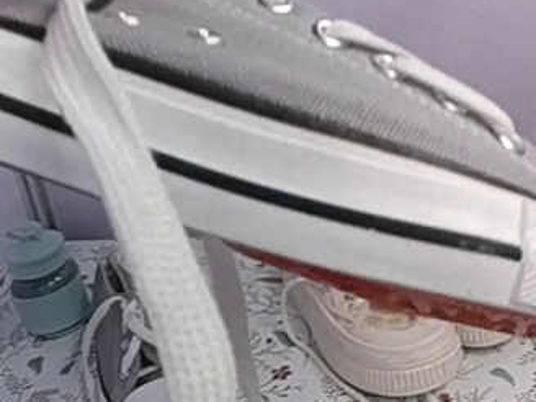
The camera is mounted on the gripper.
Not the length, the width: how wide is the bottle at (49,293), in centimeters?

That'd be about 7.7 cm.

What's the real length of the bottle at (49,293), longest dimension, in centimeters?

around 12.5 cm

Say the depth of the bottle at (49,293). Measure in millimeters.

The bottle at (49,293) sits about 562 mm away.

